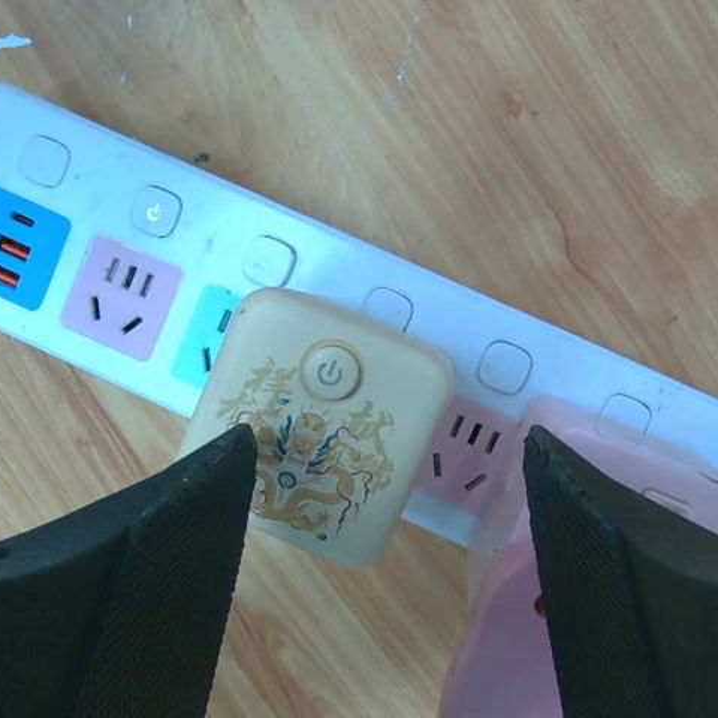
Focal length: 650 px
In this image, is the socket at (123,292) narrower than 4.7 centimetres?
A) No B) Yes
B) Yes
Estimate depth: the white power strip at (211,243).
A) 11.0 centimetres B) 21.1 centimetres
B) 21.1 centimetres
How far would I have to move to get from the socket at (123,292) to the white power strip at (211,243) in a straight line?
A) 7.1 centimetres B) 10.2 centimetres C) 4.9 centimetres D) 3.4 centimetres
D) 3.4 centimetres
